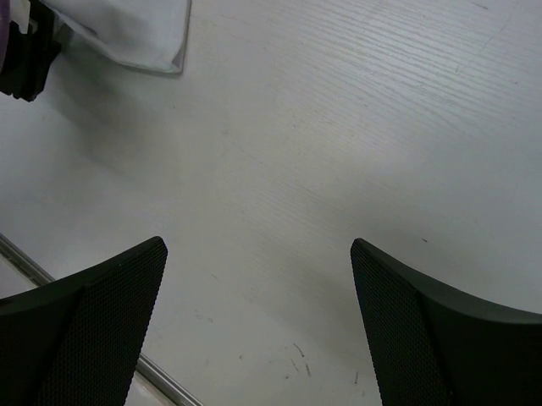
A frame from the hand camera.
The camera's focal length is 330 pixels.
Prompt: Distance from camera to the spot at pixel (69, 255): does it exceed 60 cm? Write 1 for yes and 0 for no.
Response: 0

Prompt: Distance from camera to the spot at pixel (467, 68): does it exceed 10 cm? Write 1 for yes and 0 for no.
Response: 1

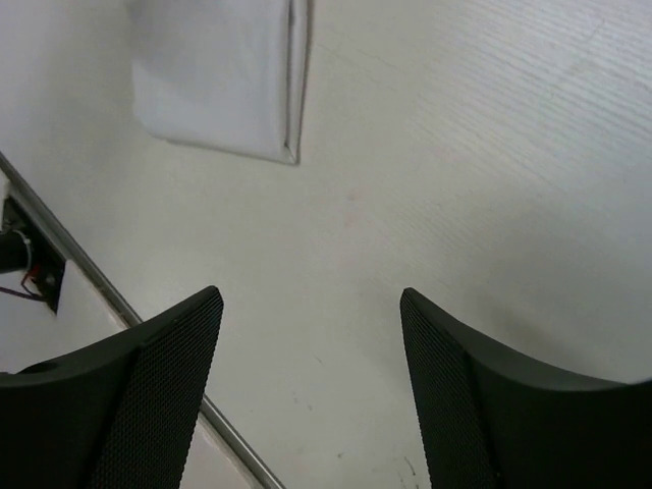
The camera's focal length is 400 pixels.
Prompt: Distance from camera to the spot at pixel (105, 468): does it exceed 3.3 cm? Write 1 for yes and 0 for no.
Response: 1

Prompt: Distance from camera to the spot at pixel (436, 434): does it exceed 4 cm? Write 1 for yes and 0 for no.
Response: 1

